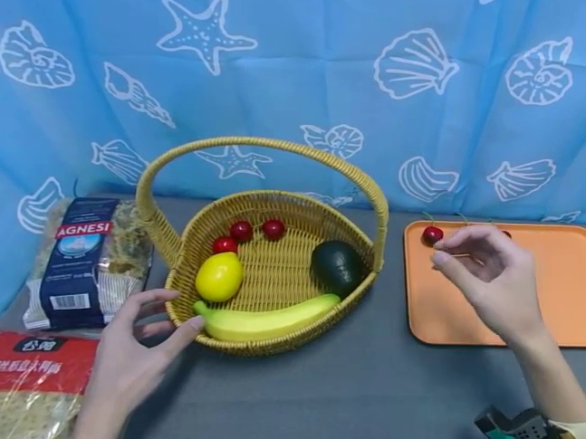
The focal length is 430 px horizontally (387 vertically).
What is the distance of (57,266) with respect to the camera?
613mm

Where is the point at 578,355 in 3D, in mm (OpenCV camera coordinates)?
(361, 196, 490)

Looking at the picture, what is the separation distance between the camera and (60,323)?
60.9 cm

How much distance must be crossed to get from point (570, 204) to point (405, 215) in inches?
10.49

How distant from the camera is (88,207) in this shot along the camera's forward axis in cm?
67.1

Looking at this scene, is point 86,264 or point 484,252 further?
point 86,264

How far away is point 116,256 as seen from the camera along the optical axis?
0.622m

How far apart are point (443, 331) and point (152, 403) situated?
0.361 metres

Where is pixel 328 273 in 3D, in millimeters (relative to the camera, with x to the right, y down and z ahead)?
(47, 79, 564)

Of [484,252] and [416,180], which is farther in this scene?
[416,180]

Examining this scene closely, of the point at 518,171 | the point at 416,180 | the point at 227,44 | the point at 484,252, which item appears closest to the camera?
the point at 484,252

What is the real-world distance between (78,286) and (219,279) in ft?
0.552

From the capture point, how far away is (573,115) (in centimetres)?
48.4

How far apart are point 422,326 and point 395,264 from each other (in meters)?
0.114

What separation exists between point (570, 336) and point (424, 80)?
1.346ft

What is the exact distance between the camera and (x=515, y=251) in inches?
14.64

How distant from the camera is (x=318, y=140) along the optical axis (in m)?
0.589

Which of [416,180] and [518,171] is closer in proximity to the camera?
[518,171]

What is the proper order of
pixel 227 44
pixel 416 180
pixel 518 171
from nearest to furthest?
1. pixel 227 44
2. pixel 518 171
3. pixel 416 180

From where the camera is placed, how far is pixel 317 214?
623 mm

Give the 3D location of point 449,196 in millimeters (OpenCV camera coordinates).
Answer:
(239, -40, 634)

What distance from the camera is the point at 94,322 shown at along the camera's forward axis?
0.601 metres

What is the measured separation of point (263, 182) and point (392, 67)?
29.5cm
